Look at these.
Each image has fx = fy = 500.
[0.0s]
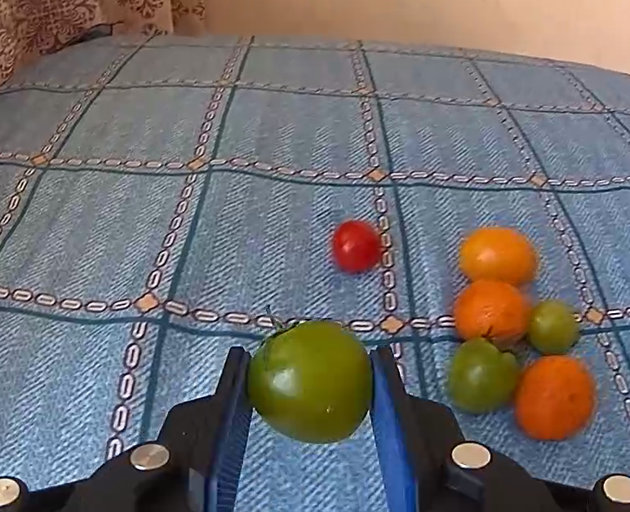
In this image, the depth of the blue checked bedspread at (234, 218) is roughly 30 cm.
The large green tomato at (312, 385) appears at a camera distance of 10 cm.
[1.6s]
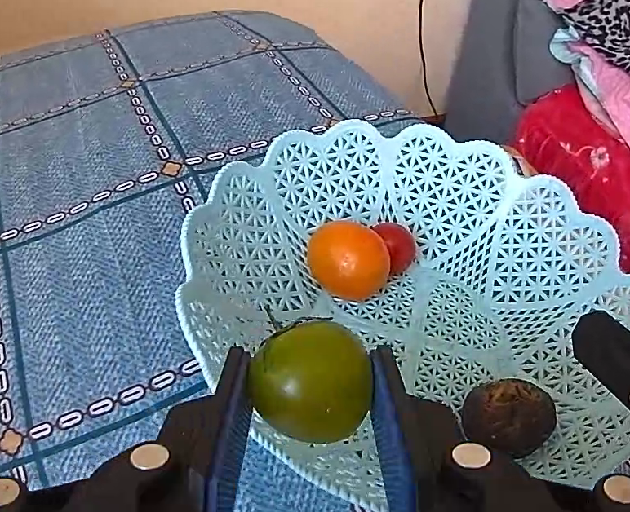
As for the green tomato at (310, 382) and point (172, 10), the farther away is point (172, 10).
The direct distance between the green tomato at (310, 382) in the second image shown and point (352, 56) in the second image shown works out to 137 cm.
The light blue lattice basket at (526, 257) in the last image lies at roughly 26 cm from the camera.
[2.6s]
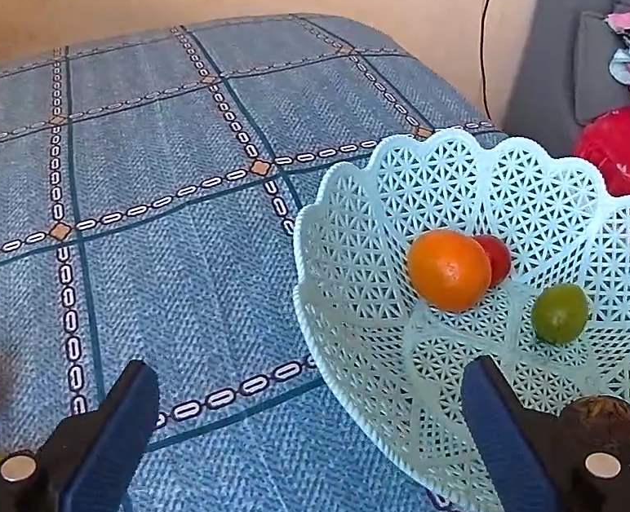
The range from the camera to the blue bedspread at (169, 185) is 29 cm.
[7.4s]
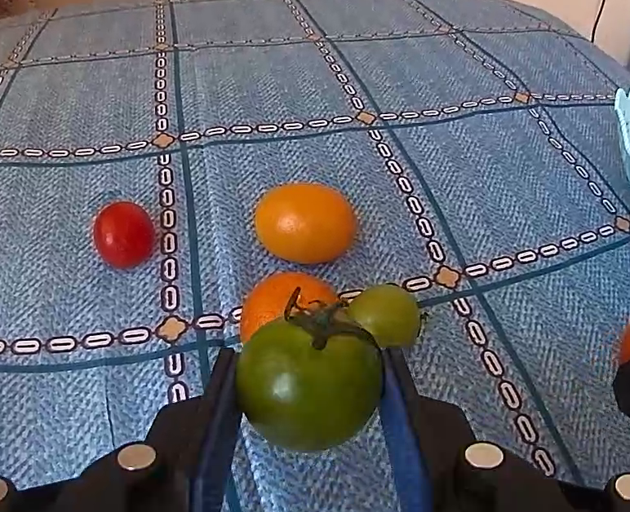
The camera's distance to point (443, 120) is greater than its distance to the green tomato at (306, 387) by 21 cm.
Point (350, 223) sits 22 cm from the camera.
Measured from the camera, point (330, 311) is 12 cm away.
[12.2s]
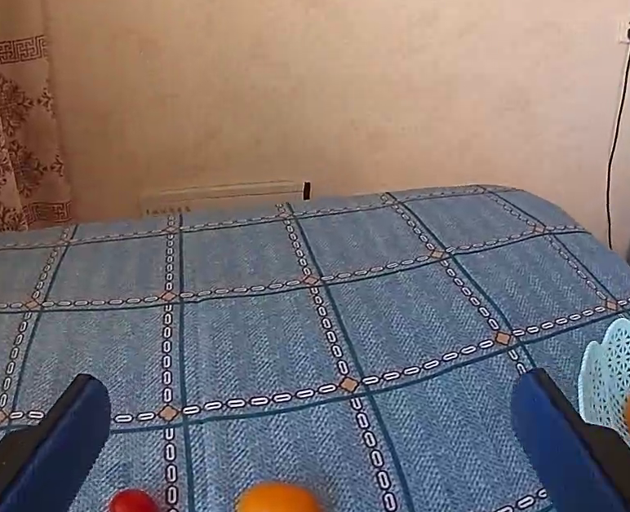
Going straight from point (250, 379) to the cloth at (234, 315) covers 7 cm.
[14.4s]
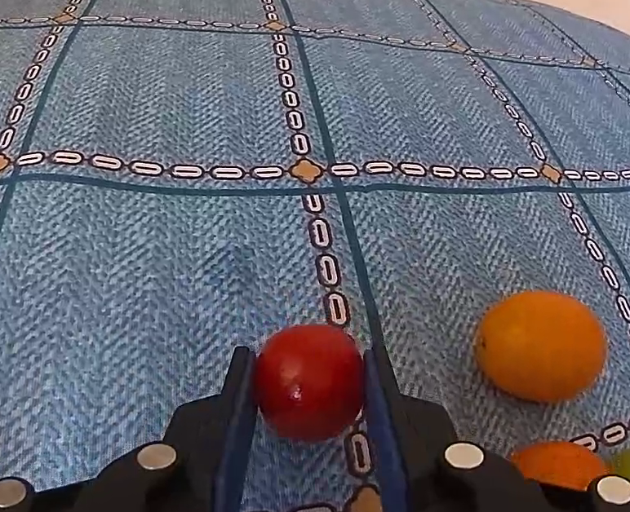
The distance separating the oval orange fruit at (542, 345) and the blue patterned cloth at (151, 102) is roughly 18 cm.
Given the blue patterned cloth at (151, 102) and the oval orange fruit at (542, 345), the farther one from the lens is the blue patterned cloth.
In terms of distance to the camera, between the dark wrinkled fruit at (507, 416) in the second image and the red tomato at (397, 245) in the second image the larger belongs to the red tomato.
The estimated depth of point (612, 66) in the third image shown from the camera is 114 cm.
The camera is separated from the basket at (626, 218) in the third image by 24 cm.
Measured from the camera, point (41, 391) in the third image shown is 20 cm away.
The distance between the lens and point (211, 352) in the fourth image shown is 19 cm.
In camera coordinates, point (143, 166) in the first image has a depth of 34 cm.
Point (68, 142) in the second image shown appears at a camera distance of 32 cm.
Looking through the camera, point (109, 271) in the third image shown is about 25 cm away.
